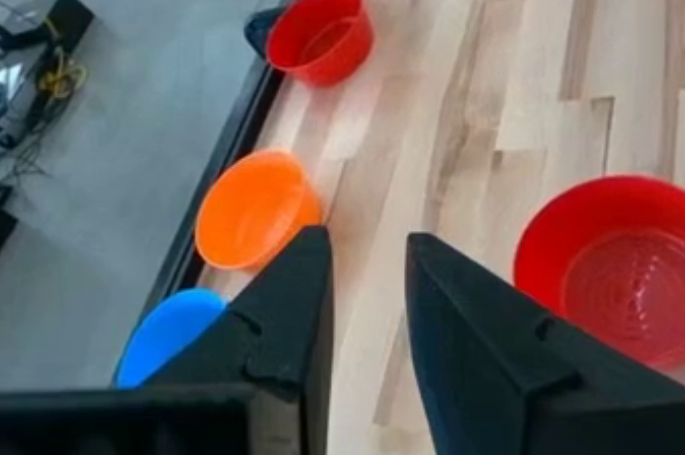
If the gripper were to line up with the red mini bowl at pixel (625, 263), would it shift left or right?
right
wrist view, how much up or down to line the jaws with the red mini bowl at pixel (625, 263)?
157mm down
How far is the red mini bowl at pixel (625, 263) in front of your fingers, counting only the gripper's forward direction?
269mm
